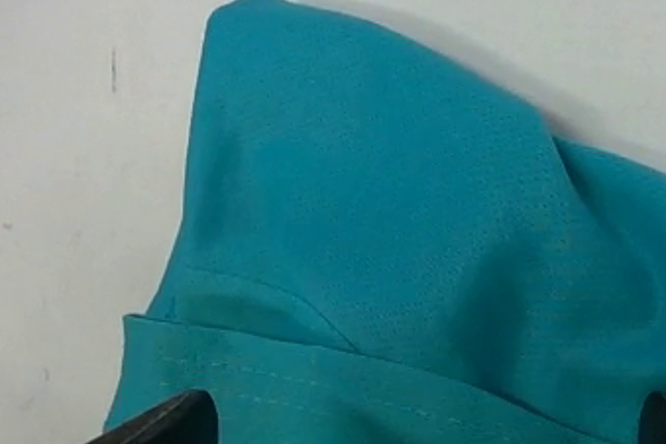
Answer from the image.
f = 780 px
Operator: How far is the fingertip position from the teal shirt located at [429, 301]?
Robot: Estimated at 2.3 centimetres.
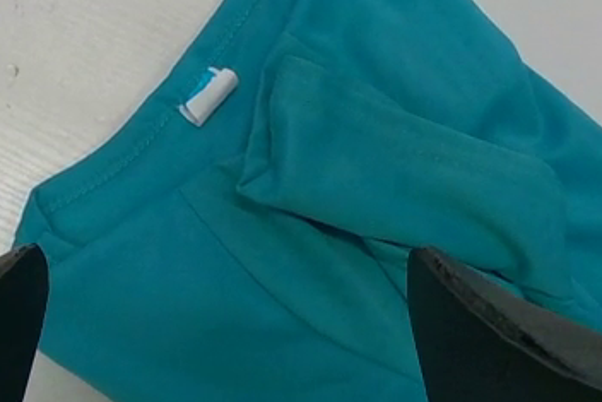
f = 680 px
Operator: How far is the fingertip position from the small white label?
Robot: Estimated at 14.3 centimetres.
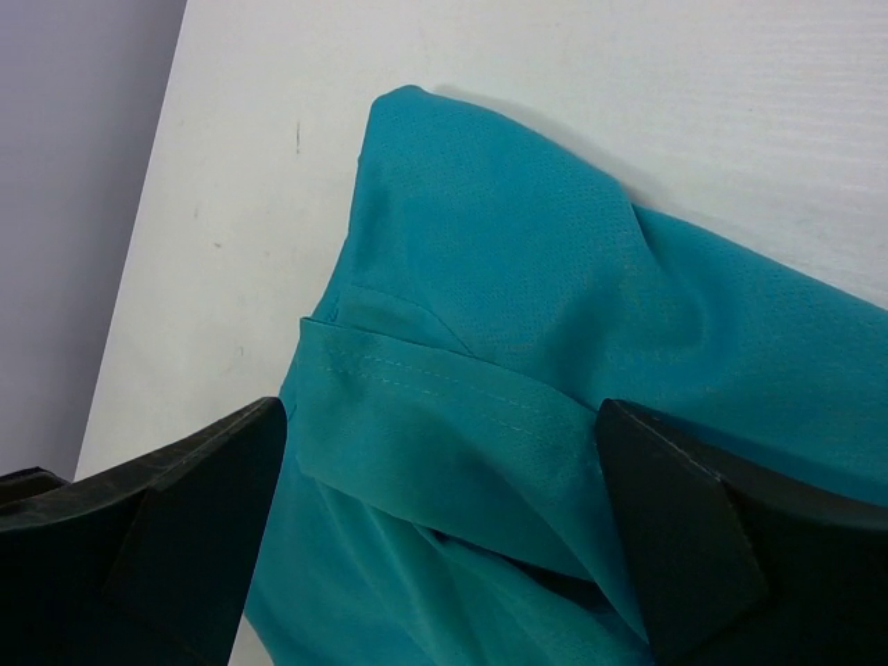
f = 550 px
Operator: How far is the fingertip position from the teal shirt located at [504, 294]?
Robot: Estimated at 4.1 centimetres.
